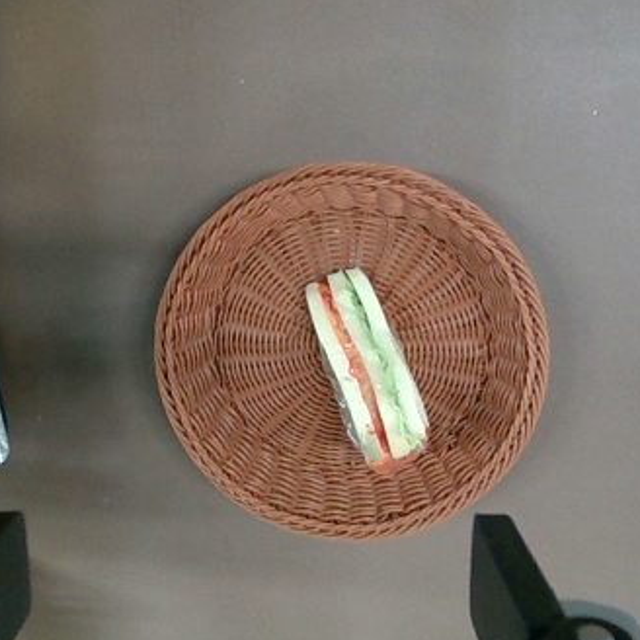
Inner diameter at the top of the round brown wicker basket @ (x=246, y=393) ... 27 cm
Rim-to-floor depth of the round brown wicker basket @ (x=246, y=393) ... 5 cm
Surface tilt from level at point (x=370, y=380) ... 34°
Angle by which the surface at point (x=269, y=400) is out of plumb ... 89°
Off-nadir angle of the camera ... 15°
